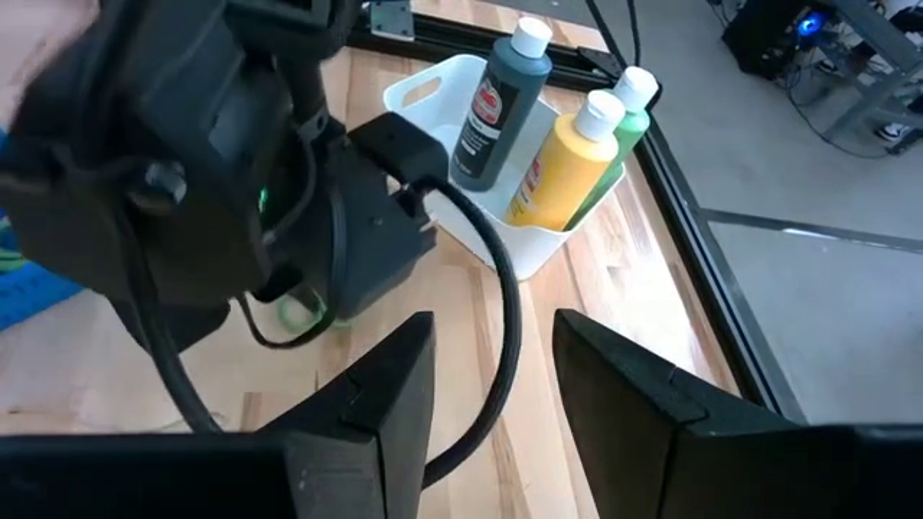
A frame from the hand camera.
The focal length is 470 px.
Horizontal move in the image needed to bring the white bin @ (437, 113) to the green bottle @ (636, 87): right.
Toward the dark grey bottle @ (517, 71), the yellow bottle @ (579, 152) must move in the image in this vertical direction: up.
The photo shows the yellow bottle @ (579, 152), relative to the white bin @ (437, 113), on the right.
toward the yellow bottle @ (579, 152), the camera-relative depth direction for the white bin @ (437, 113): closer
